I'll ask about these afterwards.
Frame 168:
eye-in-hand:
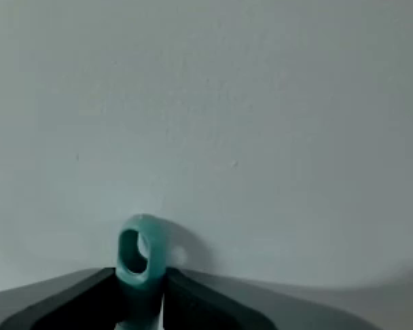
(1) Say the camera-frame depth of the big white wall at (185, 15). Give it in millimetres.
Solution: 64
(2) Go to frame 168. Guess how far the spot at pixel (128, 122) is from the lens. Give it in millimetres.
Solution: 75
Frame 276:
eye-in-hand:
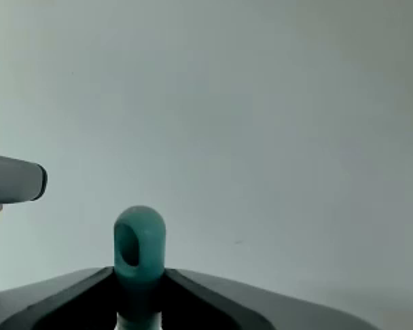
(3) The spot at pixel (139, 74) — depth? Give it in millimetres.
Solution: 237
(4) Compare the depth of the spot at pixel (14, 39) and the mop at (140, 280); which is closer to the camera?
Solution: mop at (140, 280)
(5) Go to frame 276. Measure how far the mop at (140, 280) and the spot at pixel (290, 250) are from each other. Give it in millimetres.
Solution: 212
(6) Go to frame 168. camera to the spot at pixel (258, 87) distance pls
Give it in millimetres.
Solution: 71
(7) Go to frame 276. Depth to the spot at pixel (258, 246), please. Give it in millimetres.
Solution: 254
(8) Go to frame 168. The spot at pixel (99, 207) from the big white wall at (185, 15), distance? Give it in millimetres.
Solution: 88
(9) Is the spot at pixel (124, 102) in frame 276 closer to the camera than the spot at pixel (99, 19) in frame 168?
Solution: No.
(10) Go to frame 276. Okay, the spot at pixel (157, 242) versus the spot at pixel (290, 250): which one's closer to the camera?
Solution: spot at pixel (157, 242)
